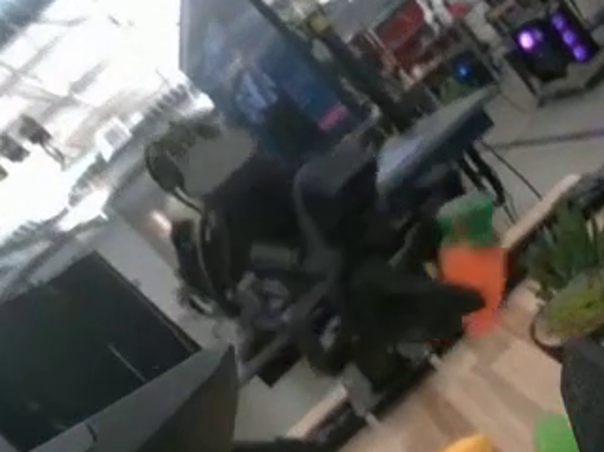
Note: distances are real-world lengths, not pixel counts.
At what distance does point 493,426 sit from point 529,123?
15.497 feet

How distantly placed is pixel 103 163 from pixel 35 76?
670 mm

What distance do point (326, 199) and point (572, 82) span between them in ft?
15.81

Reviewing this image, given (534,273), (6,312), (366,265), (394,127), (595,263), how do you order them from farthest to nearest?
(6,312), (394,127), (534,273), (595,263), (366,265)

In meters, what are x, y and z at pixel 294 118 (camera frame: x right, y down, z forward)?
(-0.013, -0.218, 1.268)

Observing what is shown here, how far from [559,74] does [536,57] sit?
0.717ft

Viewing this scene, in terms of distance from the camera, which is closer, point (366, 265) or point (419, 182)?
point (366, 265)

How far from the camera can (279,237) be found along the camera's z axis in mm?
458

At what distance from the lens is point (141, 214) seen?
4.38 m

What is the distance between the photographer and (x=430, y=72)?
4745mm

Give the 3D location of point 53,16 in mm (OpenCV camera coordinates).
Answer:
(-1516, -1286, 3947)

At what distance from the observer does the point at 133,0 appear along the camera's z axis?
13.140 ft

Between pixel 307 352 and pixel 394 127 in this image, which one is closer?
pixel 307 352

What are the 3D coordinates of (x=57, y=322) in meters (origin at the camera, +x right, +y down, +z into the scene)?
(-1.768, 0.707, 4.561)

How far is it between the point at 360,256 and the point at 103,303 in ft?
15.16

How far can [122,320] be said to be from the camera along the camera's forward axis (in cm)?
476.6

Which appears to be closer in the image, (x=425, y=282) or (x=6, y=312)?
(x=425, y=282)

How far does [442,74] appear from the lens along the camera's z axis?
474.2cm

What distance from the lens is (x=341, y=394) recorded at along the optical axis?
2.842 feet

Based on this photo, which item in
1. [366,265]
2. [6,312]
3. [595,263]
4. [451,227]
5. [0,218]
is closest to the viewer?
[451,227]

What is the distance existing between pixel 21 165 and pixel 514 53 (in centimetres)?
365.9

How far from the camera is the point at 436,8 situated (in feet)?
15.34

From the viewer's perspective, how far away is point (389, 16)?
4.65m
